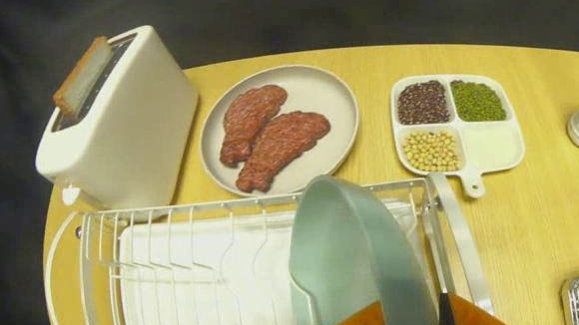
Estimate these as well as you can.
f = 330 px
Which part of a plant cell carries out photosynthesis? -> The chloroplast carries out photosynthesis.
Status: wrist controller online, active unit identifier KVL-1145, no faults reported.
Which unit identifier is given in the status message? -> The unit identifier is KVL-1145.
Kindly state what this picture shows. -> The picture shows a tabletop kitchen arrangement with food, a kitchen appliance and a dish rack.
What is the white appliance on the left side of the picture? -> It is a toaster.
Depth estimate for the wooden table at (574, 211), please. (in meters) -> 0.260 meters.
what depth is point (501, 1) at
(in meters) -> 0.424 meters.
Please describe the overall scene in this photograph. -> A light wooden table holds a white toaster with bread in it, a round plate with two brown pieces of meat, and a white divided dish containing beans and other small foods. In the foreground, a pale green dish stands in a white wire rack, with orange parts visible at the lower edge of the view. The area beyond the table is dark.
